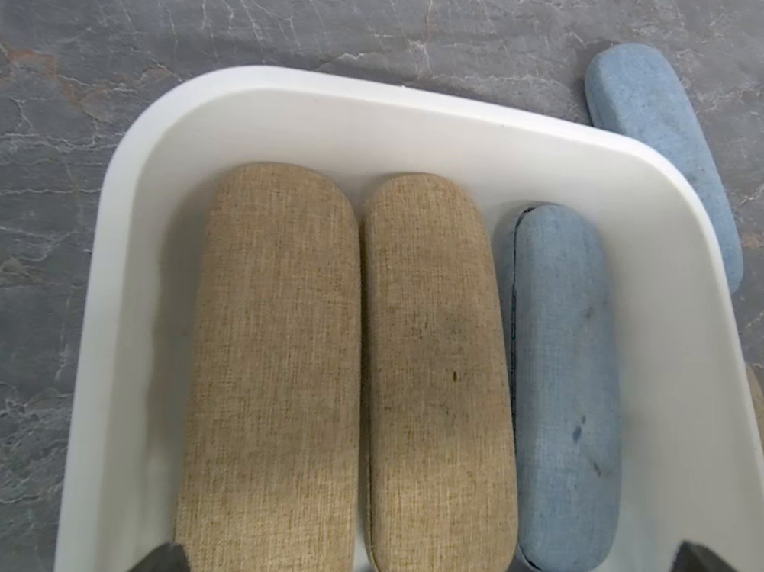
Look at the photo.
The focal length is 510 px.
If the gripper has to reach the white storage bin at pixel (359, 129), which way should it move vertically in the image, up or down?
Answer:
Up.
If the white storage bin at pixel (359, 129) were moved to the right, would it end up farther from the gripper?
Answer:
No.
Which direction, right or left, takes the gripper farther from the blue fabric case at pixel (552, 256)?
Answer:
Left.
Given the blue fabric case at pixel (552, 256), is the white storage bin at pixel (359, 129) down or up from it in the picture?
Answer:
Up.
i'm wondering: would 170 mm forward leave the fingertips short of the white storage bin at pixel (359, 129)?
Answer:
No.
